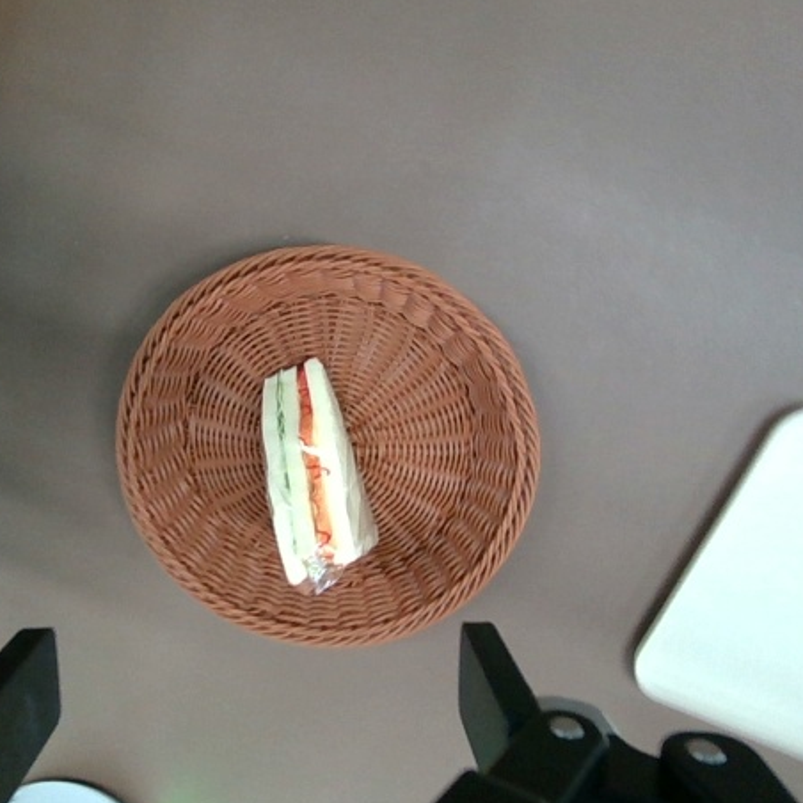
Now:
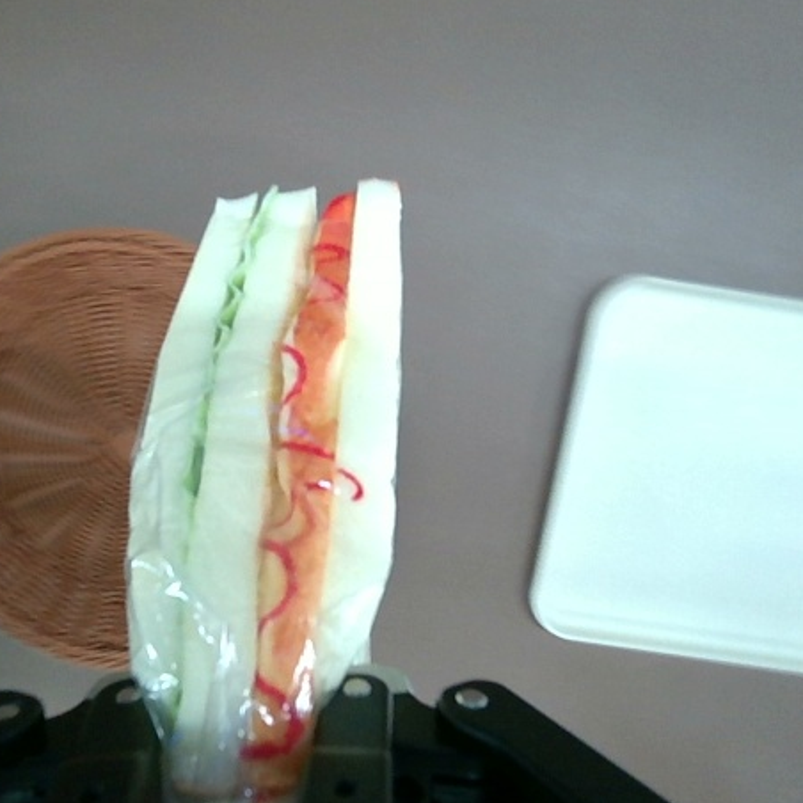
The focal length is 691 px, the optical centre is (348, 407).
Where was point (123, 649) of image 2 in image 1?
[276, 621]
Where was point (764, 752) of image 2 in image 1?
out of view
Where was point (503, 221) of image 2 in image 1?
[723, 326]
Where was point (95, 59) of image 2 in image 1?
[394, 78]
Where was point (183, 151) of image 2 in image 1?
[451, 186]
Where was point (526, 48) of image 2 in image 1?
[799, 175]
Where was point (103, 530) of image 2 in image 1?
hidden
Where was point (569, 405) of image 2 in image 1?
[724, 501]
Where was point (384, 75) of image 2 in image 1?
[660, 166]
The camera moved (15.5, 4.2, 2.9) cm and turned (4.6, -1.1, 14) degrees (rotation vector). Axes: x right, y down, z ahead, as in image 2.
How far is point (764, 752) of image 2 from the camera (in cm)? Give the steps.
Same point in image 1: out of view, so can't triangulate
Depth by eye ≈ 53.2 cm
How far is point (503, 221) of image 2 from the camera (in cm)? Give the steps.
Same point in image 1: (723, 326)
Lens distortion: small
With the camera's turn undone = (723, 326) rotated by (-4.6, 1.1, -14) degrees = (712, 291)
Disparity in x = 712 − 503 = 209 px
Pixels from centre = 712 − 348 = 364 px
Depth = (focal length × move right − pixels from centre × move ahead) / disparity = (691 × 15.5 − 364 × 2.9) / 209 = (10710.5 − 1055.6) / 209 = 9654.9 / 209 = 46.2 cm
